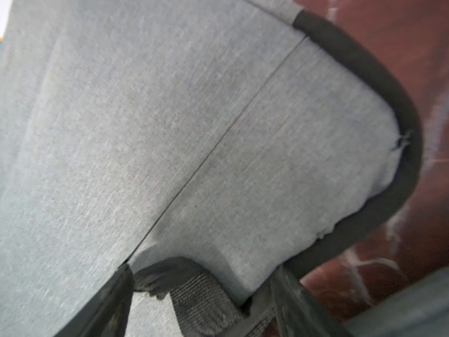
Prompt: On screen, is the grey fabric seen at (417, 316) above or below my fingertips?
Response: Below.

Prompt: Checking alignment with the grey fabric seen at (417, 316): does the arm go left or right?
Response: Right.

